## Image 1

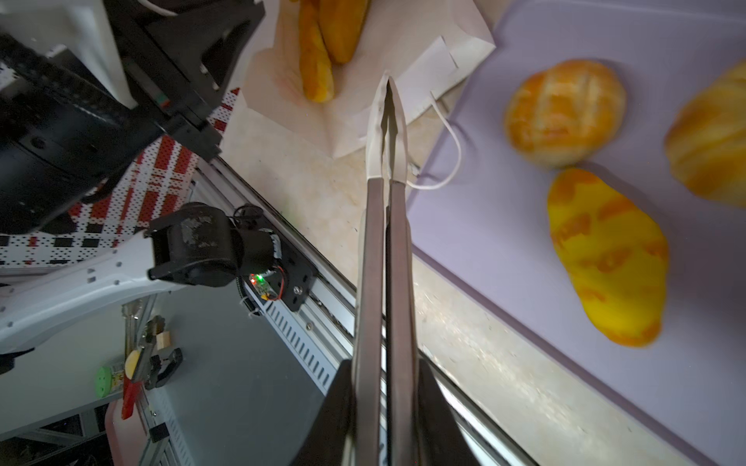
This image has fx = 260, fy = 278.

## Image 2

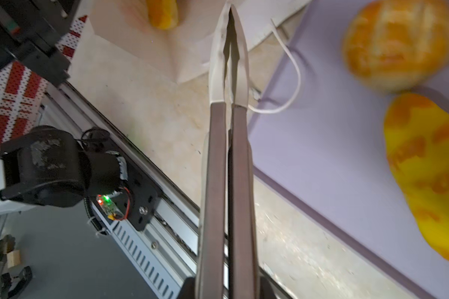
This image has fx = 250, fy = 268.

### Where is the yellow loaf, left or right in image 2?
Right.

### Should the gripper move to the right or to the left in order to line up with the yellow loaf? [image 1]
Right.

